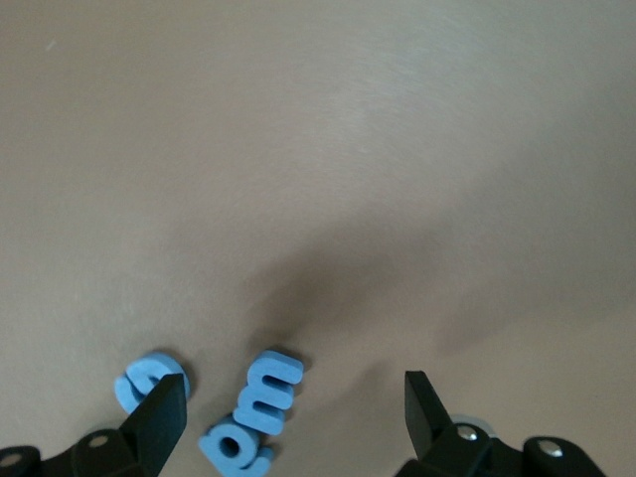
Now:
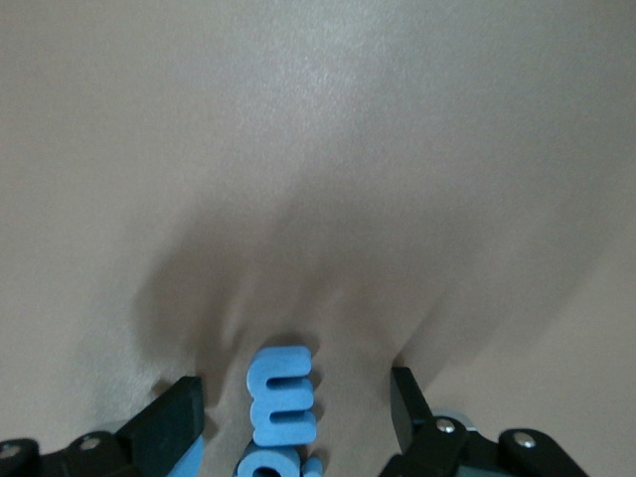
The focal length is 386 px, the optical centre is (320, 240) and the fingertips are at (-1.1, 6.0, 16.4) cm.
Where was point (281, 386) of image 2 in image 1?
[272, 384]
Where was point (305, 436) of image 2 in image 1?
[272, 429]
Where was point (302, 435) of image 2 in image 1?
[270, 427]
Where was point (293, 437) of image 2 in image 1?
[263, 426]
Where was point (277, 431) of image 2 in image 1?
[253, 416]
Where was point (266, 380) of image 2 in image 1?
[263, 375]
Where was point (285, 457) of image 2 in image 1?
[250, 438]
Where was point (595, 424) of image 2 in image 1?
out of view
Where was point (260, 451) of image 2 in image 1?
[234, 425]
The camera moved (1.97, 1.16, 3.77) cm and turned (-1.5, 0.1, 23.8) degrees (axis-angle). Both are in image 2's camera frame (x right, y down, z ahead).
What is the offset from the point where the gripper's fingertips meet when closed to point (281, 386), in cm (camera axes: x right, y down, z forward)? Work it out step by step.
In image 1: (272, 384)
Lens distortion: small
Without the rotation = (272, 384) rotated by (1.5, -0.1, -23.8) degrees = (331, 380)
Shift in x = 331 − 281 = 50 px
Pixels from centre = 331 − 320 = 11 px
Depth = (focal length × move right − pixels from centre × move ahead) ÷ shift = (386 × 1.97 − 11 × 3.77) ÷ 50 = (760.42 − 41.47) ÷ 50 = 718.95 ÷ 50 = 14.4 cm
Right of the camera = (x − centre x) × depth ÷ focal length = (281 − 320) × 14.4 ÷ 386 = -1.5 cm
Down from the camera = (y − centre y) × depth ÷ focal length = (386 − 240) × 14.4 ÷ 386 = 5.4 cm
Offset = (right, down, depth) − fingertips = (-1.5, 5.4, 14.4) − (-1.1, 6.0, 16.4) = (-0.4, -0.6, -2.0) cm
Between the fingers? yes
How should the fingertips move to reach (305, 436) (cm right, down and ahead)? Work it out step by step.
In image 1: (272, 429)
Lens distortion: small
Without the rotation = (272, 429) rotated by (1.5, -0.1, -23.8) degrees = (349, 420)
Shift in x = 349 − 305 = 44 px
Pixels from centre = 349 − 320 = 29 px
Depth = (focal length × move right − pixels from centre × move ahead) ÷ shift = (386 × 1.97 − 29 × 3.77) ÷ 44 = (760.42 − 109.33) ÷ 44 = 651.09 ÷ 44 = 14.8 cm
Right of the camera = (x − centre x) × depth ÷ focal length = (305 − 320) × 14.8 ÷ 386 = -0.6 cm
Down from the camera = (y − centre y) × depth ÷ focal length = (436 − 240) × 14.8 ÷ 386 = 7.5 cm
Offset = (right, down, depth) − fingertips = (-0.6, 7.5, 14.8) − (-1.1, 6.0, 16.4) = (0.5, 1.5, -1.6) cm
Between the fingers? maybe
